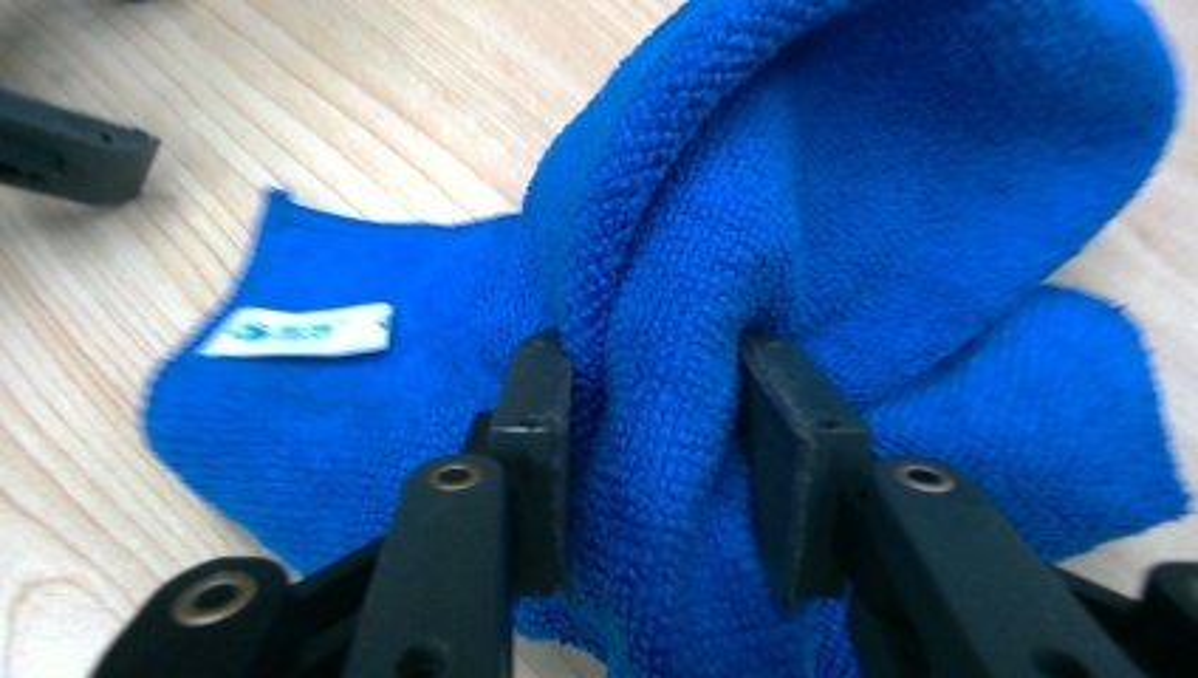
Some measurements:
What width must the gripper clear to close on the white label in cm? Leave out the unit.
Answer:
1.1
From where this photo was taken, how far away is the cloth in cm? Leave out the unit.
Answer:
10.3
